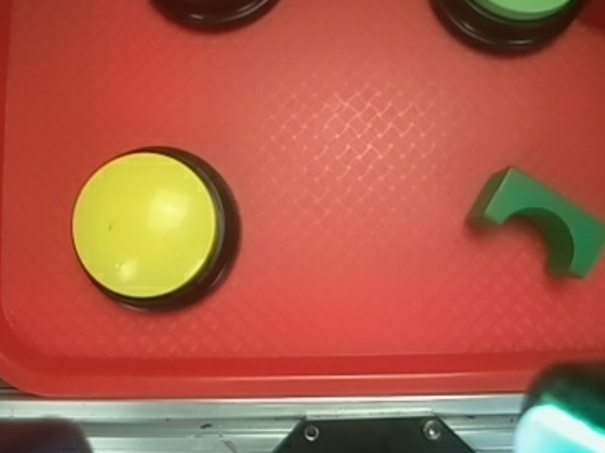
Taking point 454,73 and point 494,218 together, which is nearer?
point 494,218

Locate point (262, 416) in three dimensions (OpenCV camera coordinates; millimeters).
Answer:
(-21, 97, 279)

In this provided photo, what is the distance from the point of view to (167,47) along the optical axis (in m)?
0.313

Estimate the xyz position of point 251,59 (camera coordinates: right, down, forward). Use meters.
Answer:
(-0.028, -0.092, 0.311)

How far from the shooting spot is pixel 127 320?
0.967 ft

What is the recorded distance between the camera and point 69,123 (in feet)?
1.012

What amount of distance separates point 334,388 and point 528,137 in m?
0.172

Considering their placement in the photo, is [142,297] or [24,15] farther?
[24,15]

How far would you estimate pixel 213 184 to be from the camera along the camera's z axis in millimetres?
279

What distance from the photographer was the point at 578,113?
30.6cm

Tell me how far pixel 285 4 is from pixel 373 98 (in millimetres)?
73

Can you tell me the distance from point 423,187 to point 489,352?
0.313ft

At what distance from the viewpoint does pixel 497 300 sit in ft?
0.961

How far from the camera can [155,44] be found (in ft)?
1.027

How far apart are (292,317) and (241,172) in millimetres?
82

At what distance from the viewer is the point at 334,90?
1.013 feet

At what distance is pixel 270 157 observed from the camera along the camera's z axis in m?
0.304

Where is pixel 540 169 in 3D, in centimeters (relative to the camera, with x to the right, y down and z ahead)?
(13.0, -3.2, 30.2)

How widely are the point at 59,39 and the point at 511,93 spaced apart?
0.255 meters

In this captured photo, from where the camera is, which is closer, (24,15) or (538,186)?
(538,186)

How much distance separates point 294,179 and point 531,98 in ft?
0.460
